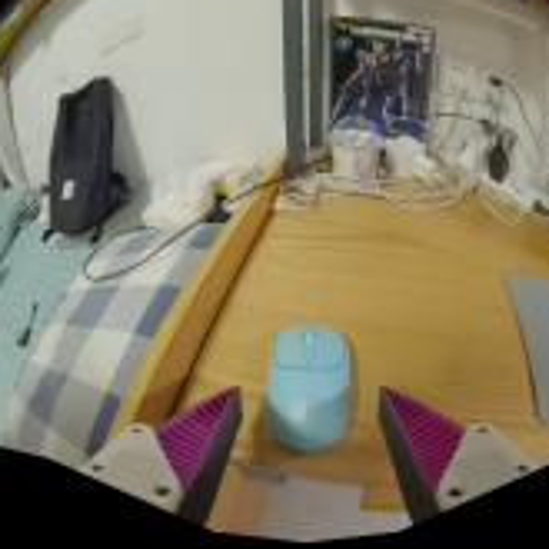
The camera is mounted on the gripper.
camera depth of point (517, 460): 0.05 metres.
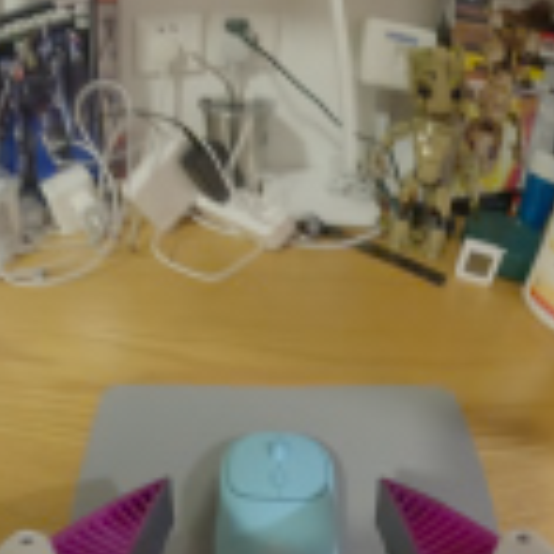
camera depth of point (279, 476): 0.19 metres.
